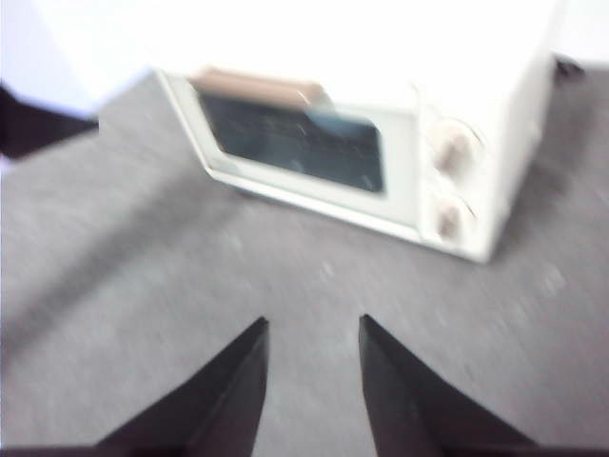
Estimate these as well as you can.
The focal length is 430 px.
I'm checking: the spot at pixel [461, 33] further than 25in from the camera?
no
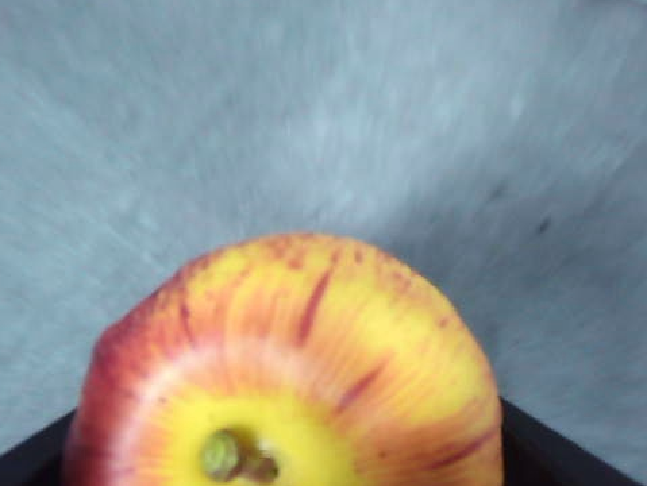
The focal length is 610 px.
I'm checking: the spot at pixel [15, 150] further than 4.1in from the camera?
yes
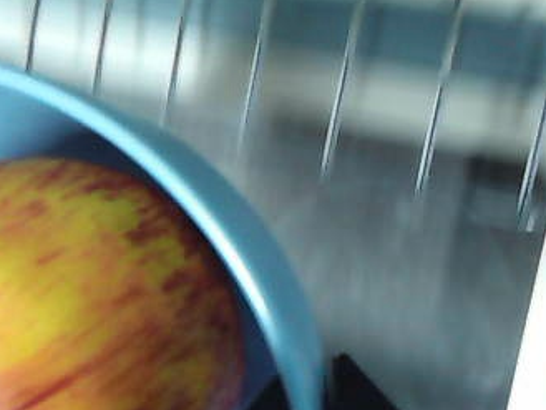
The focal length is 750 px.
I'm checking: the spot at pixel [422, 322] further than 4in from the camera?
yes
